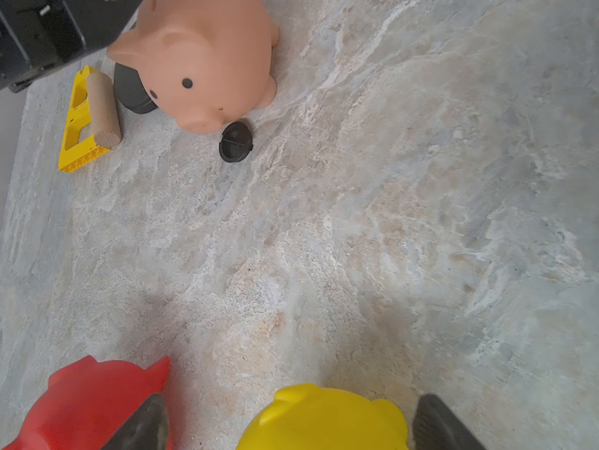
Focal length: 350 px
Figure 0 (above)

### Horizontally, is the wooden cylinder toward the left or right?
left

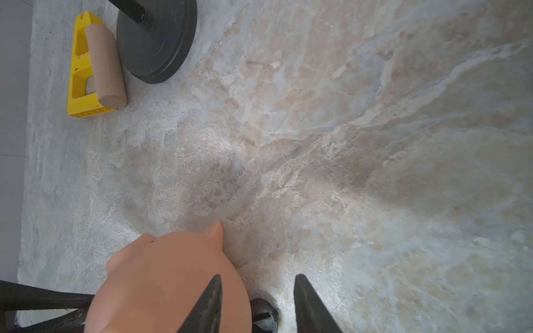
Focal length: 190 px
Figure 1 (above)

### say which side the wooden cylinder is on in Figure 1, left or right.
left

